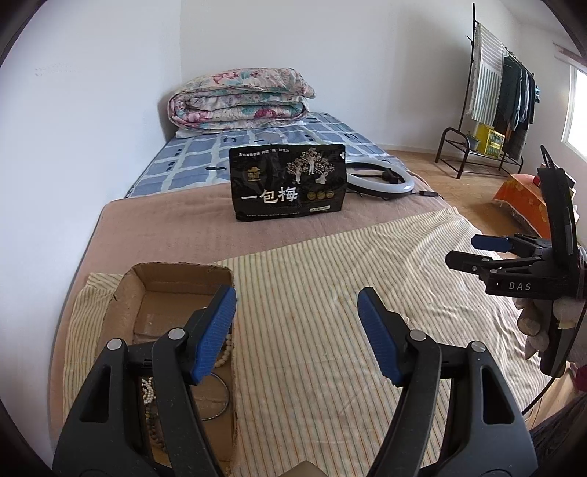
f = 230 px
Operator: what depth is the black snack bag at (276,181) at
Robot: Looks like 0.435 meters.
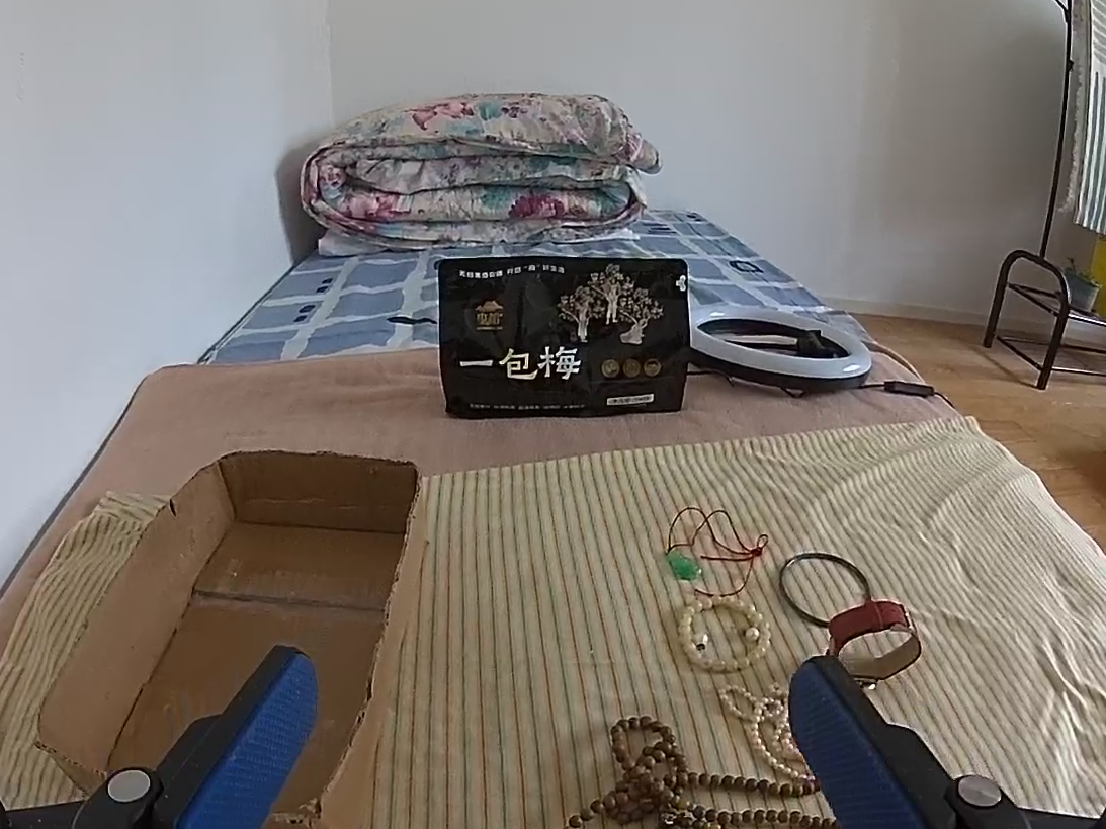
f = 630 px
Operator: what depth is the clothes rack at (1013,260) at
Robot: Looks like 1.529 meters.
